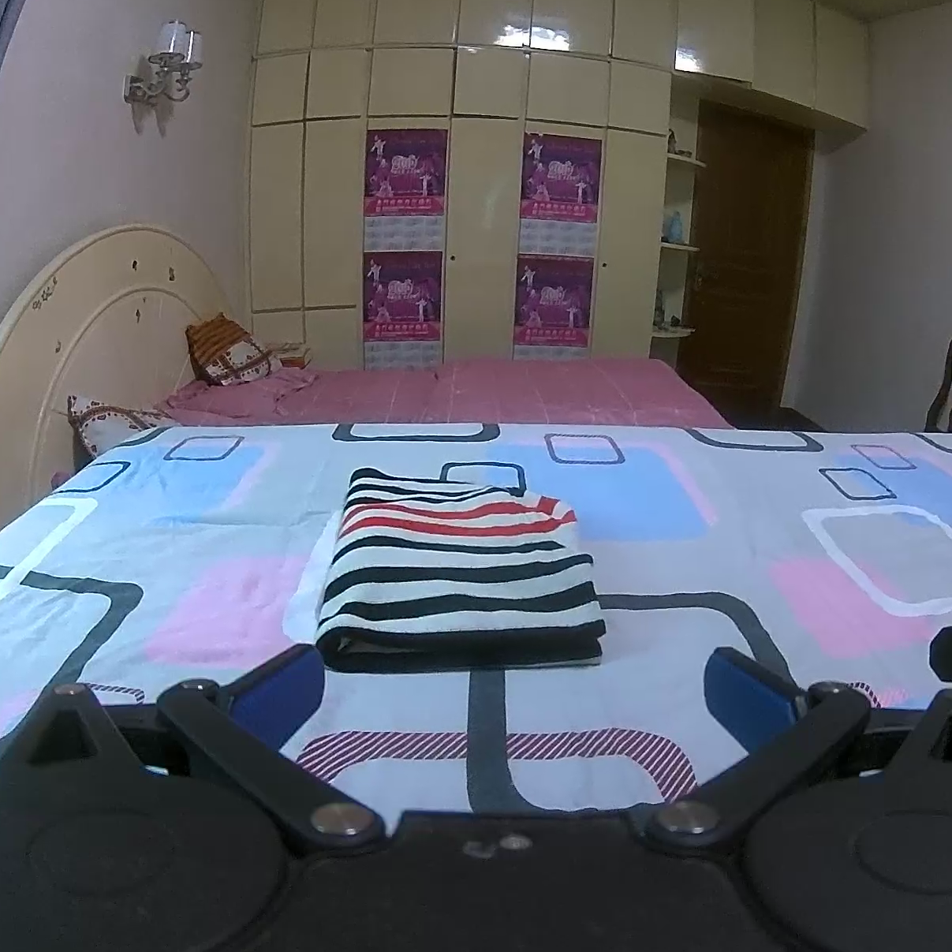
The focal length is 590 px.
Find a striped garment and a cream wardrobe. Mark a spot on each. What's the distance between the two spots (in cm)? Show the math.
Striped garment: at (459, 575), depth: about 47.3 cm
Cream wardrobe: at (483, 172), depth: about 240.7 cm
Difference across the image: about 159.9 cm
Depth difference = 240.7 - 47.3 = 193.4 cm
Distance = sqrt(difference across the image^2 + depth difference^2) = sqrt(159.9^2 + 193.4^2) = 250.9 cm
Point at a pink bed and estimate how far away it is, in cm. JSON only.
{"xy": [452, 389], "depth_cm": 195.7}
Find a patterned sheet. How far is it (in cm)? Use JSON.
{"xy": [689, 559], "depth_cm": 54.1}
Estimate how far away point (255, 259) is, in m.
2.38
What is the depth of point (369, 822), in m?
0.06
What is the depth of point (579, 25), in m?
2.08
